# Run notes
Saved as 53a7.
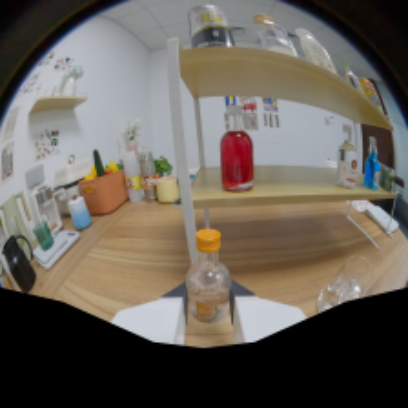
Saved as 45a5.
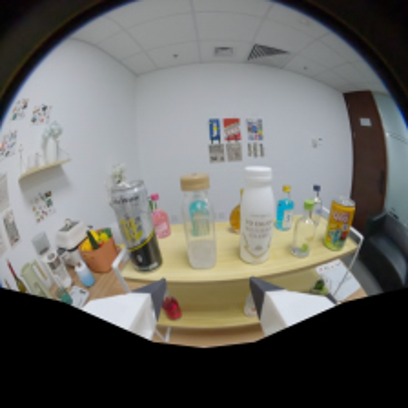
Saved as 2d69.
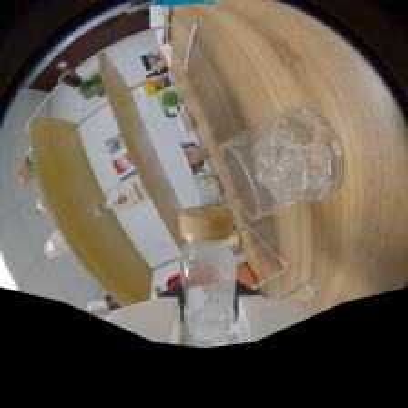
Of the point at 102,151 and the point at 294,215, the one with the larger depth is the point at 102,151.
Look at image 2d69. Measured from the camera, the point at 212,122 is 35.0cm away.
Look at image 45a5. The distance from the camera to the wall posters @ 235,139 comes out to 185.0cm.
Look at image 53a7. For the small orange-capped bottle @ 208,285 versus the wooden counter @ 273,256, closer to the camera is the small orange-capped bottle.
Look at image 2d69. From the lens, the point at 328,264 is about 13.6cm away.
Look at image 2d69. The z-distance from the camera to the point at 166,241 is 224.1cm.
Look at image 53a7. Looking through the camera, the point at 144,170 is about 58.5cm away.
